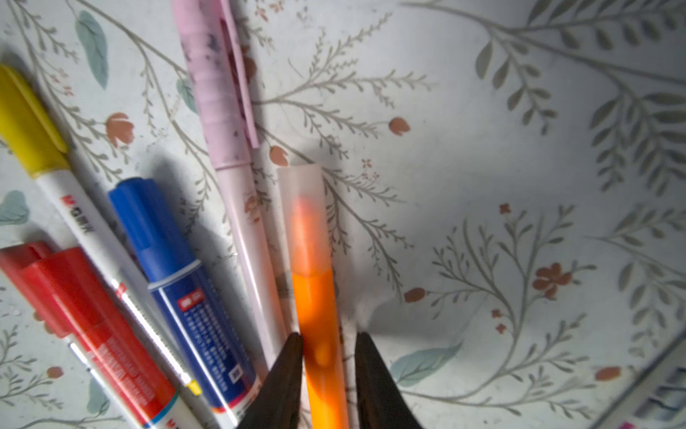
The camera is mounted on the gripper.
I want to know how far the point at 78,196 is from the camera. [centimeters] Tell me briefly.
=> Depth: 9.2 cm.
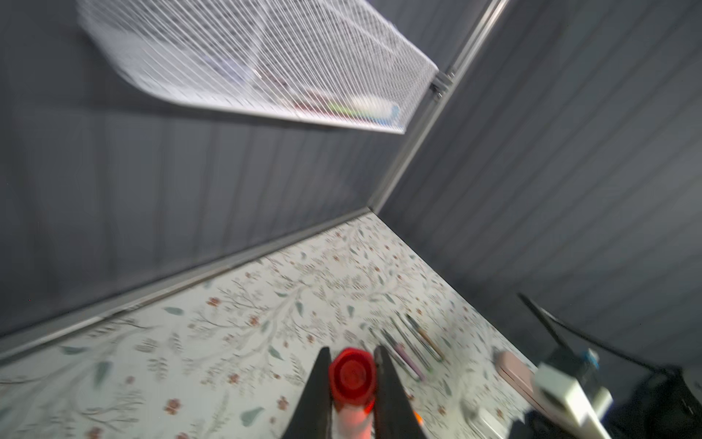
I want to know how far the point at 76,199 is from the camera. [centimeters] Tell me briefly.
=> Depth: 27.0 cm.
